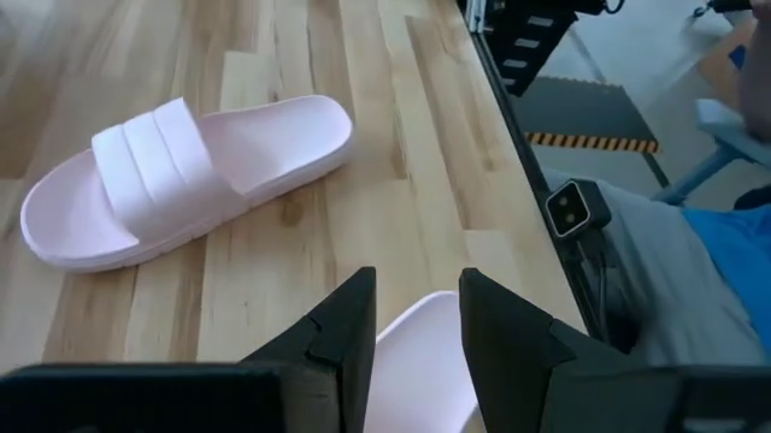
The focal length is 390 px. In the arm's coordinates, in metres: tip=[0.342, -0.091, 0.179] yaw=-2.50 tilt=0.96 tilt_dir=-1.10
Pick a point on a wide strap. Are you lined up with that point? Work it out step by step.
Wide strap: pixel (166, 190)
Spot straight below the gripper: (337, 402)
Offset right in the image: about -0.132 m
Offset up in the image: about 0.119 m
Image right, in the arm's axes = (cos(yaw), sin(yaw)) = (cos(-2.50), sin(-2.50)) = (-0.801, -0.598)
Image up, in the arm's axes = (-sin(yaw), cos(yaw)) = (0.598, -0.801)
Move = offset right * image right + offset up * image up = -0.132 * (-0.801, -0.598) + 0.119 * (0.598, -0.801) = (0.177, -0.016) m
Goal = tip + move = (0.342, -0.091) + (0.177, -0.016) = (0.519, -0.107) m
Distance to move = sqrt(0.177^2 + (-0.016)^2) = 0.178 m
Lined up (within 0.02 m)? 0.178 >= 0.02, so no
